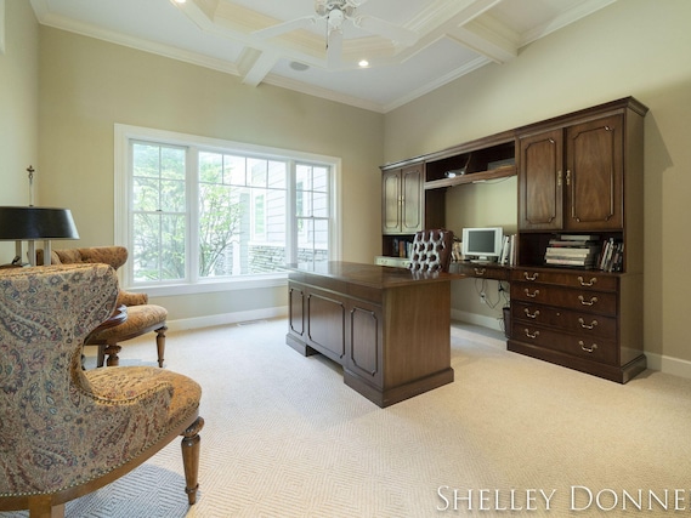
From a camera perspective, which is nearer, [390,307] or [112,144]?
[390,307]

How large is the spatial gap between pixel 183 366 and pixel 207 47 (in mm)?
3594

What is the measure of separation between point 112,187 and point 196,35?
193 centimetres

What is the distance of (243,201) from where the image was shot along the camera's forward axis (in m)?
4.67

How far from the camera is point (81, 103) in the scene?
3560 mm

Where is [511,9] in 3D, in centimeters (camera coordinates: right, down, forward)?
(164, -246, 320)

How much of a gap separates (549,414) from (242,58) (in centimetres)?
476

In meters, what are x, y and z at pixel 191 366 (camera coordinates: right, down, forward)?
(-1.36, 0.96, 2.95)

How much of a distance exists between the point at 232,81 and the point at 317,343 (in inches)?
142

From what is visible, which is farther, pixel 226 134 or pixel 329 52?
pixel 226 134

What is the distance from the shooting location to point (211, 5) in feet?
10.3

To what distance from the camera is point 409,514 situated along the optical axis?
134 cm

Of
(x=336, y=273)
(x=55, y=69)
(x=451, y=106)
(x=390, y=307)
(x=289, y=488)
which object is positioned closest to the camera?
(x=289, y=488)

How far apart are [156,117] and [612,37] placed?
15.7 feet

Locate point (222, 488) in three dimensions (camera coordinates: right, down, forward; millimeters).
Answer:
(-555, 1042, 1510)

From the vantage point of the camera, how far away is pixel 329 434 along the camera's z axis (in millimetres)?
1905

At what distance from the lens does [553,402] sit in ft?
7.37

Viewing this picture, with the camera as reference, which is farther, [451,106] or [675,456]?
[451,106]

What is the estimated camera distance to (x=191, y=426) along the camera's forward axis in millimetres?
1362

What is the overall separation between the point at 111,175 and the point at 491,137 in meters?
4.21

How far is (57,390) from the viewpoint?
3.10 ft

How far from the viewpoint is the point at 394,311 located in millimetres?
2242

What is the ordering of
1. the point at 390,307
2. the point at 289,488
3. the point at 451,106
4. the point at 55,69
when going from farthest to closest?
the point at 451,106
the point at 55,69
the point at 390,307
the point at 289,488
